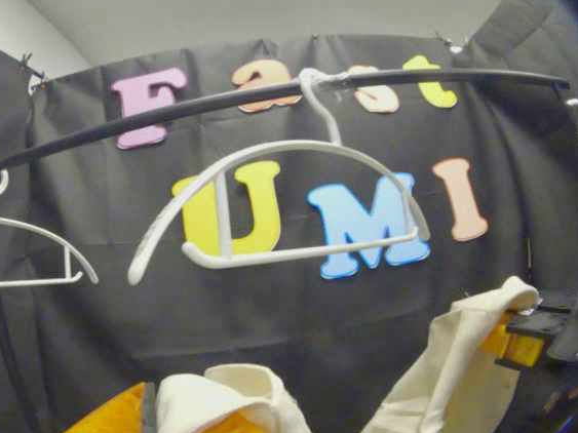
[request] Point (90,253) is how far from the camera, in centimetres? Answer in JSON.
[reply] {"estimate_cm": 82.7}
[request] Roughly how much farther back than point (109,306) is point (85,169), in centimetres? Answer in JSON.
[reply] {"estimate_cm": 12.4}
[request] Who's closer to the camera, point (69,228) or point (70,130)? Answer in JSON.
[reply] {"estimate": "point (69,228)"}
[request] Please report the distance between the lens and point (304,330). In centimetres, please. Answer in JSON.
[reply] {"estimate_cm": 85.5}
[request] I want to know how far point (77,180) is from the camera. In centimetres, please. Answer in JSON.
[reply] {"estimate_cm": 88.8}
